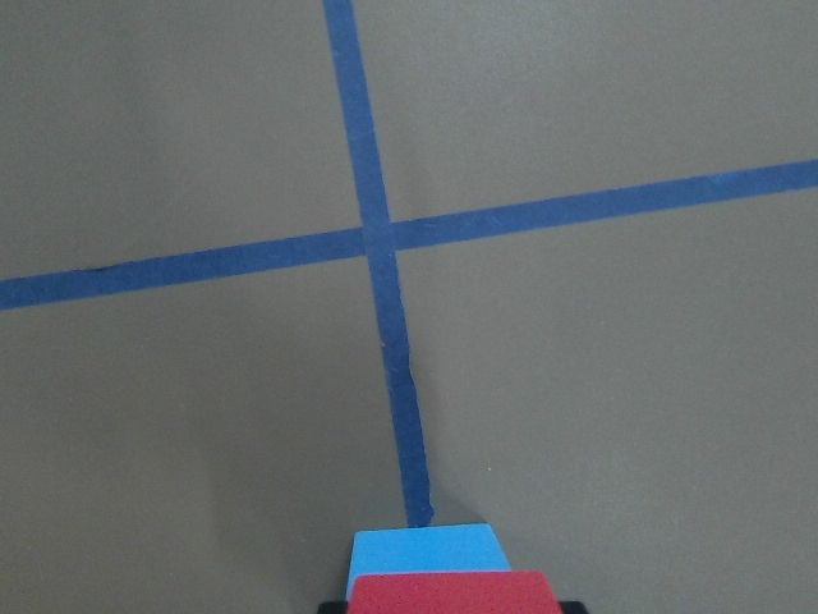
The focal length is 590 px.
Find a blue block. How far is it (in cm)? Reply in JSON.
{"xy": [462, 546], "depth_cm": 18.9}
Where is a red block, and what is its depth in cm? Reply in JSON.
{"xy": [458, 591], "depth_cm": 13.6}
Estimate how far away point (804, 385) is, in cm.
21.5
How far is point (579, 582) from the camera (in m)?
0.212
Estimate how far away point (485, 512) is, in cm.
21.0
